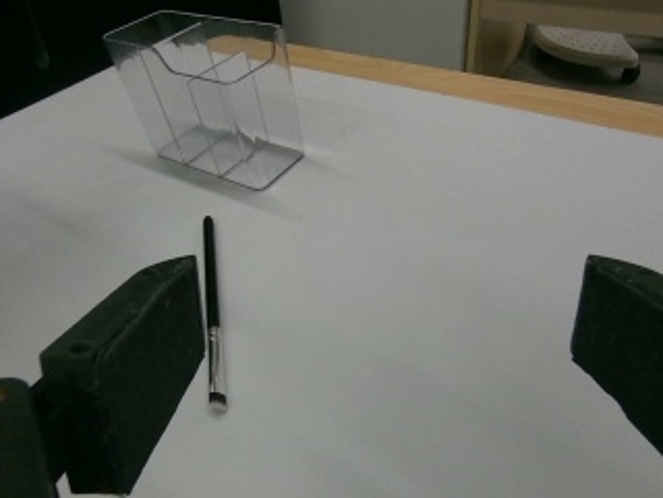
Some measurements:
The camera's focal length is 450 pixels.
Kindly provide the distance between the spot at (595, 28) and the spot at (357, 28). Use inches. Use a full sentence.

The vector from the spot at (595, 28) to the spot at (357, 28) has a length of 28.7 in.

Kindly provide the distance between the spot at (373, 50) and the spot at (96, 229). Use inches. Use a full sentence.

The vector from the spot at (373, 50) to the spot at (96, 229) has a length of 57.1 in.

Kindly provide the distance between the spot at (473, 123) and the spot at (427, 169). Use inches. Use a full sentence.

The vector from the spot at (473, 123) to the spot at (427, 169) has a length of 3.0 in.

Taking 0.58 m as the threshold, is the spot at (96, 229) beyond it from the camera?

no

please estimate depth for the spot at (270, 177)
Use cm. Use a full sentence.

The camera is separated from the spot at (270, 177) by 34.3 cm.

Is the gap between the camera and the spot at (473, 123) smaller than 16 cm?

no

